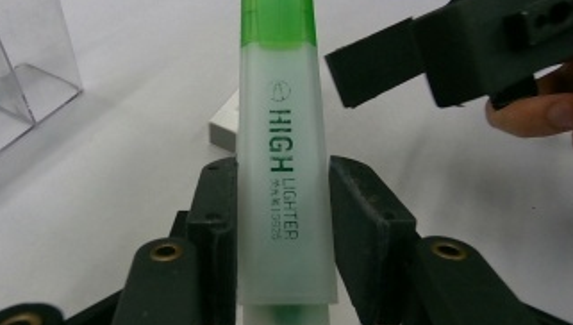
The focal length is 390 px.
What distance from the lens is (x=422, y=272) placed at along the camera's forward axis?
0.067 m

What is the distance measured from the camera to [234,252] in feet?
0.236

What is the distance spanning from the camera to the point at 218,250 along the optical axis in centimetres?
6.9

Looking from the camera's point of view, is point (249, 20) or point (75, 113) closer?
point (249, 20)

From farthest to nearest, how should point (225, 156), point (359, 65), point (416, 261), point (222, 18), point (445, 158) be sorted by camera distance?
point (222, 18), point (445, 158), point (225, 156), point (359, 65), point (416, 261)

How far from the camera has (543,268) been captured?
0.682ft

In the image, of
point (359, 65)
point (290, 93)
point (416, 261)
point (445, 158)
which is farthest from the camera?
point (445, 158)

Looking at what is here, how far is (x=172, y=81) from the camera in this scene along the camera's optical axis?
265 mm

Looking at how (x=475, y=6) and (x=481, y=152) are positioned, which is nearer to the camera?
(x=475, y=6)

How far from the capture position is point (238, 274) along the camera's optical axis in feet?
0.269

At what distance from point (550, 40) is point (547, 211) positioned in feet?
0.563

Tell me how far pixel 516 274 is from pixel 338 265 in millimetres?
157

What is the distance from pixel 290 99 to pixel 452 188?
0.574 feet

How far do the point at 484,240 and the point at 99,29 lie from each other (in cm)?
30.4

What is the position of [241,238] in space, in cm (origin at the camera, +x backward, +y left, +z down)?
(-8.3, 1.0, 1.6)

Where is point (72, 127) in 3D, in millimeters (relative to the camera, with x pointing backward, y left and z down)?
(-222, 129, -21)

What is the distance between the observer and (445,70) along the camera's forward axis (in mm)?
100

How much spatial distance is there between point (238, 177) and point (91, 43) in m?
0.255

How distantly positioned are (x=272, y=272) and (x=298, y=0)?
69mm

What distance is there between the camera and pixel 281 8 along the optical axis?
0.329ft

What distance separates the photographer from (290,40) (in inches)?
3.86

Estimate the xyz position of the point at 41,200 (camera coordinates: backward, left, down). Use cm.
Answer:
(-18.5, 12.5, 2.0)

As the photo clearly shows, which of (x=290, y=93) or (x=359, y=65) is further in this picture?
(x=359, y=65)
